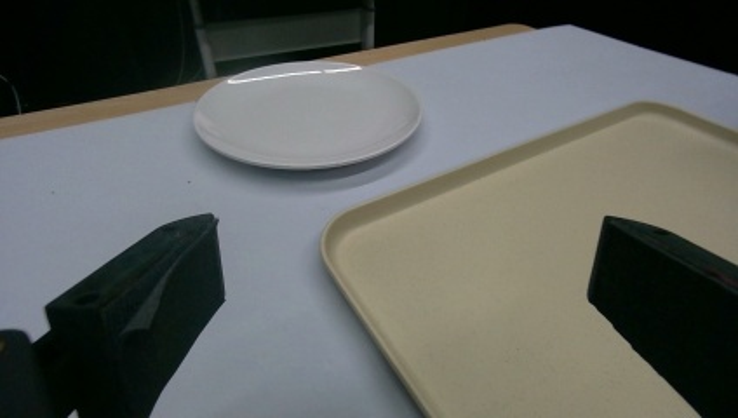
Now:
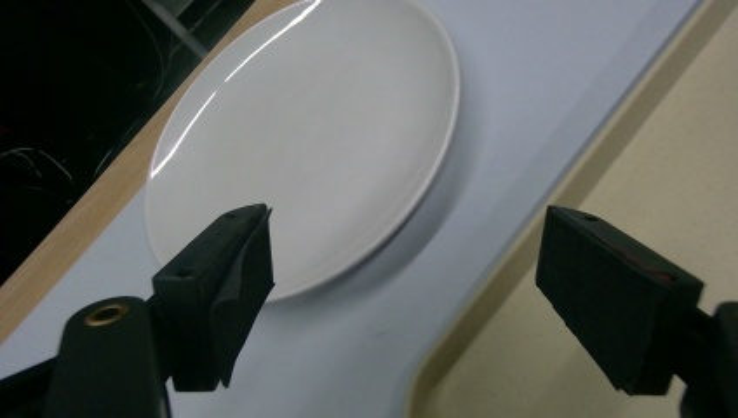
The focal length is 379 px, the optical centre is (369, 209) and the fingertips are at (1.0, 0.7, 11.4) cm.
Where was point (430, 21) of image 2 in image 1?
[414, 96]
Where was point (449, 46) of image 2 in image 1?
[421, 109]
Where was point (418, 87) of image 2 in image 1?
[393, 119]
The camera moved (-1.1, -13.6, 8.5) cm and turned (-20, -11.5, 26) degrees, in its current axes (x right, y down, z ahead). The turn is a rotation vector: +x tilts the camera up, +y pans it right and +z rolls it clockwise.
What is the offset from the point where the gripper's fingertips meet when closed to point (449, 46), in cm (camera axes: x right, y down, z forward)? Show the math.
In image 1: (421, 109)
Lens distortion: small
With the camera's turn undone = (421, 109) rotated by (20, 11.5, -26) degrees = (421, -94)
Parallax in y = -94 - 46 = -140 px
Pixels from centre = -94 - 209 = -303 px
Depth = (focal length · move down - pixels from centre · move ahead) / parallax = (379 · (-13.6) - (-303) · 8.5) / (-140) = (-5154.4 - (-2575.5)) / (-140) = -2578.9 / (-140) = 18.4 cm
Right of the camera = (x - centre x) · depth / focal length = (449 - 369) · 18.4 / 379 = 3.9 cm
Down from the camera = (y - centre y) · depth / focal length = (46 - 209) · 18.4 / 379 = -7.9 cm
Offset = (right, down, depth) - fingertips = (3.9, -7.9, 18.4) - (1.0, 0.7, 11.4) = (2.9, -8.6, 7.0) cm
Between the fingers? no
